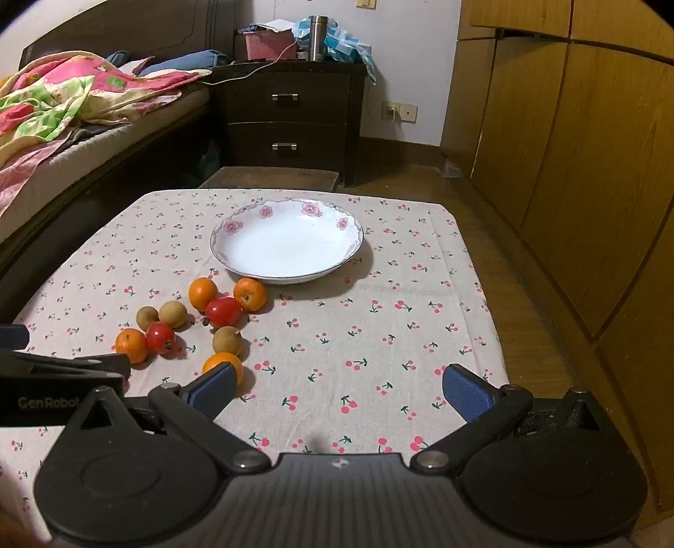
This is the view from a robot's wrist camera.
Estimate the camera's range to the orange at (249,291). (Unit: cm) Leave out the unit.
30.1
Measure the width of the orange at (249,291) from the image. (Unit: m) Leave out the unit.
0.035
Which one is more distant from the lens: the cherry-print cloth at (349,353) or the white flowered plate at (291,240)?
white flowered plate
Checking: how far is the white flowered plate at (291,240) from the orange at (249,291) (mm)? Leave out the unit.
125
